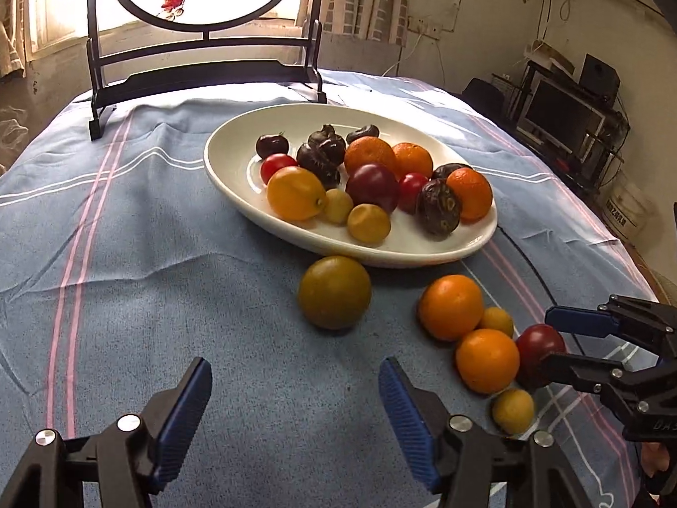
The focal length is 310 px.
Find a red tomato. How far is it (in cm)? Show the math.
Location: (274, 162)
Endpoints: (260, 174), (289, 156)
Span in pixels = sqrt((289 - 260)^2 + (174 - 156)^2) = 34 px
Real span: about 2.6 cm
Distance from the camera = focal length * real span / span in pixels = 310 * 2.6 / 34 = 23.7 cm
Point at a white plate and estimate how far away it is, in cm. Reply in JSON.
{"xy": [232, 162], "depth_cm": 24.0}
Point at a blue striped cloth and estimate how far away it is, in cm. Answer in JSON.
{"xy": [102, 265], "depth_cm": 17.5}
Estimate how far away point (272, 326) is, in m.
0.159
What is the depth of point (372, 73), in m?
1.023
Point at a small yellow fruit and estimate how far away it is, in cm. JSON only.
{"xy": [512, 407], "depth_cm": 12.1}
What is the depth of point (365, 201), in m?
0.206
